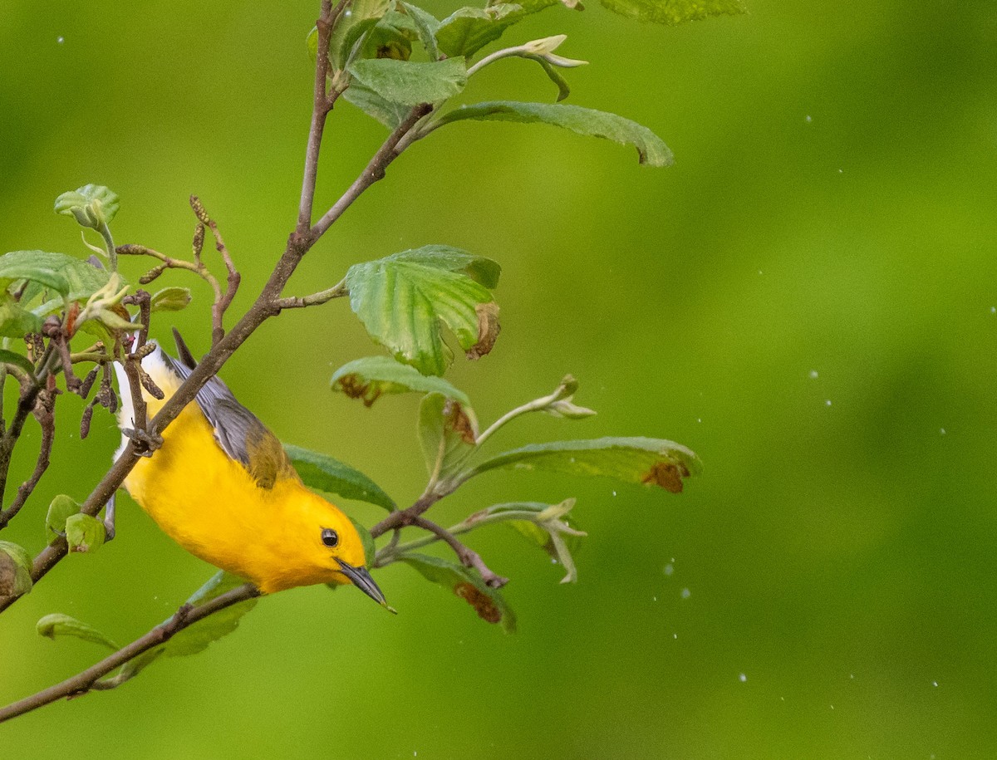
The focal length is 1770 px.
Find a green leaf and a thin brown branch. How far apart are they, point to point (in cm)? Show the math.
Green leaf: at (570, 123), depth ≈ 47.4 cm
Thin brown branch: at (230, 269), depth ≈ 45.7 cm
Difference in the image plane ≈ 9.8 cm
Depth difference = 47.4 - 45.7 = 1.7 cm
Straight-line distance = √(difference in the image plane² + depth difference²) = √(9.8² + 1.7²) = 9.9 cm
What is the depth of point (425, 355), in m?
0.454
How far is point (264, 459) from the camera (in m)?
0.654
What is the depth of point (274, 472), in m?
0.656
